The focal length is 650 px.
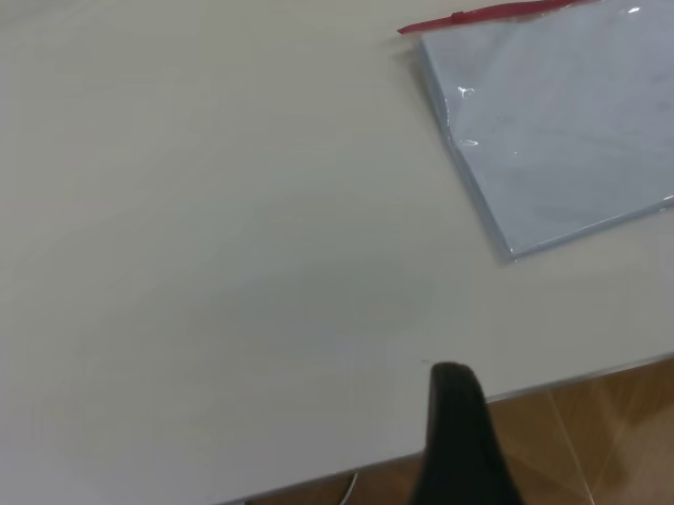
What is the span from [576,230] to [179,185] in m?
0.330

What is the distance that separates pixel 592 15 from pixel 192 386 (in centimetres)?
48.4

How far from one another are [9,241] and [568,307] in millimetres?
447

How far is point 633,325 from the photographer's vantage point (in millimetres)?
486

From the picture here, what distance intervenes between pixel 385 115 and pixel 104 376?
0.317 m

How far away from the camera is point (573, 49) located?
59.3 centimetres

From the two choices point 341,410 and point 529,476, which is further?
point 529,476

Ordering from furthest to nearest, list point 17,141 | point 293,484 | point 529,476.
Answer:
point 529,476
point 17,141
point 293,484

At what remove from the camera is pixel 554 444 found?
1174mm

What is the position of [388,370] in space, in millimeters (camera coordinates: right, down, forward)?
(38, 87, 478)

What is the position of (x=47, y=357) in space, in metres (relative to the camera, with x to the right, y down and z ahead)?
(-0.217, 0.079, 0.493)

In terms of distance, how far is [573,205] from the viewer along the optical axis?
1.746ft

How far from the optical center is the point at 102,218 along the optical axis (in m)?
0.545

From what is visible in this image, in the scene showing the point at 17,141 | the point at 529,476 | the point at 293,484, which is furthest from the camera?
the point at 529,476

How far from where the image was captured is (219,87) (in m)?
0.601

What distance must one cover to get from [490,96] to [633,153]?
12.8 cm

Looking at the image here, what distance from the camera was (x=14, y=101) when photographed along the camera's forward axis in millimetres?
603

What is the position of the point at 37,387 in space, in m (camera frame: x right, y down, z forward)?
(-0.219, 0.099, 0.483)

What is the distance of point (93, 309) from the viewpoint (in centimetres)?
50.9

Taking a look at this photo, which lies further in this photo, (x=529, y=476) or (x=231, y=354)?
(x=529, y=476)

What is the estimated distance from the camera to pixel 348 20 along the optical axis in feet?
2.066

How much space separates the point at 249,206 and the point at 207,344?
123 mm
